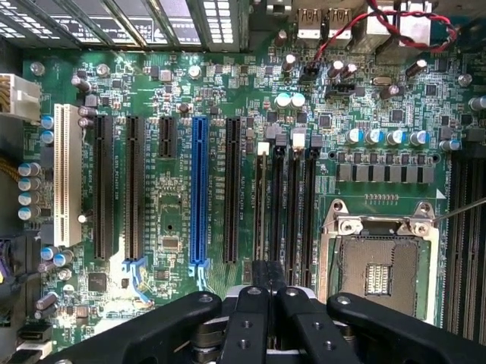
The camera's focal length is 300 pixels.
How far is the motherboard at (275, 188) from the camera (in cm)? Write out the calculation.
Actual size: about 26.4 cm
Opposite edges: (36, 201), (449, 180)
Size in the image = sqrt((449 - 36)^2 + (201 - 180)^2) = 414 px
Distance = focal length * actual size / size in the image = 300 * 26.4 / 414 = 19.1 cm
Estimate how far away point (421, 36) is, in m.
0.16
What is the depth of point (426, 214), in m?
0.19
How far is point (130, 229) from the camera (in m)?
0.18
